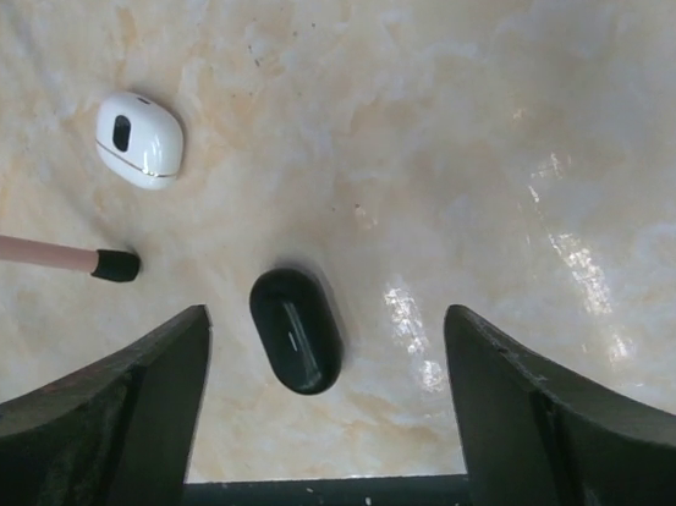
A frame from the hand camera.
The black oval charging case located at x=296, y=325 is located 4.2 inches from the end effector's fingertips.
